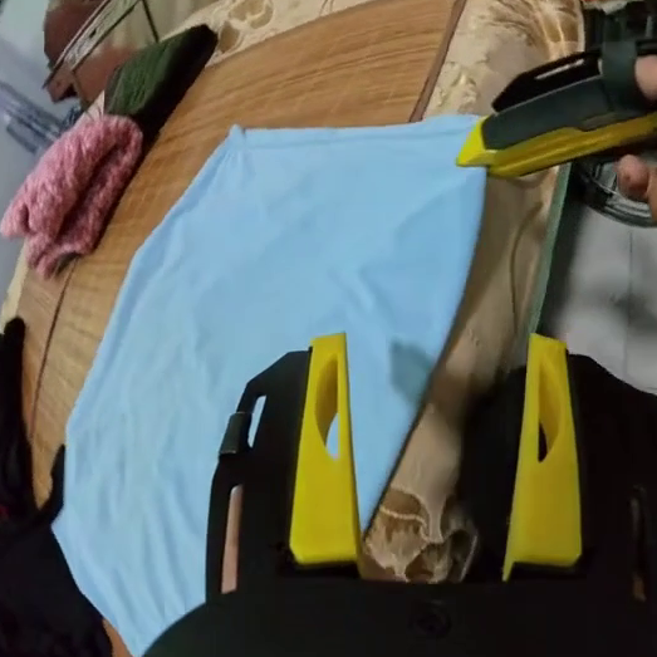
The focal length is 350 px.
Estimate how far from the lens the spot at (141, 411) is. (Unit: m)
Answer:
The spot at (141, 411) sits about 0.303 m away.
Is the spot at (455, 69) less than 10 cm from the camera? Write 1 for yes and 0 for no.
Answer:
0
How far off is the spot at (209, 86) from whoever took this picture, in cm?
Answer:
About 55.9 cm from the camera.
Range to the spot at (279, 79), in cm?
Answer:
It's 40.3 cm away.
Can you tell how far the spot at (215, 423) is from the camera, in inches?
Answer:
Close to 9.6 in.
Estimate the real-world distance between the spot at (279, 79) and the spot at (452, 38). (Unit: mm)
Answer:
Roughly 233 mm in a straight line.
